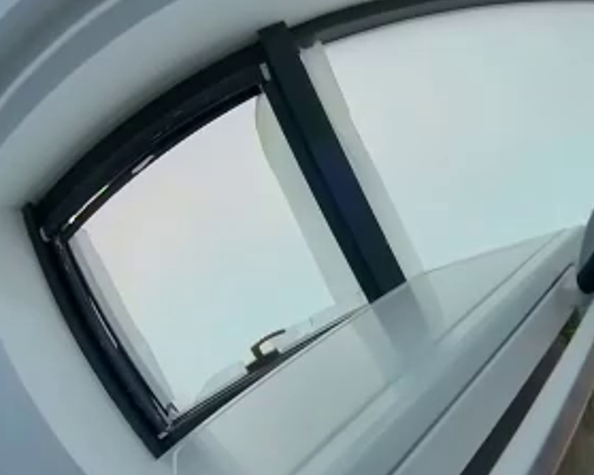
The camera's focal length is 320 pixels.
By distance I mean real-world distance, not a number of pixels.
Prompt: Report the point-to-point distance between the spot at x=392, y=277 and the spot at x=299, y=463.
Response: around 0.785 m

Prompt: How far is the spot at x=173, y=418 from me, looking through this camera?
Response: around 1.039 m

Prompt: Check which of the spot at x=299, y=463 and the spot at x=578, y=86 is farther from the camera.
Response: the spot at x=578, y=86

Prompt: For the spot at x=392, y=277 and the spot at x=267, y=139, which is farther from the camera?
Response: the spot at x=267, y=139

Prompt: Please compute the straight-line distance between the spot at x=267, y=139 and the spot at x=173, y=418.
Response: around 0.904 m

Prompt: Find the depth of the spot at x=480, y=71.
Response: around 0.921 m

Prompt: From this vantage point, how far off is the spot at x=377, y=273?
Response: around 0.861 m

